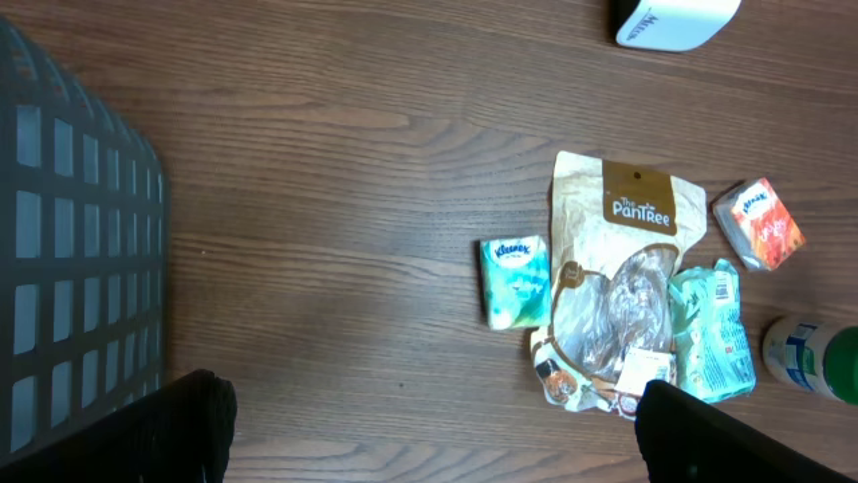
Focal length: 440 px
> How long is it, the teal packet at (716, 376)? Report lengths in centimetres. Digits only.
11.8
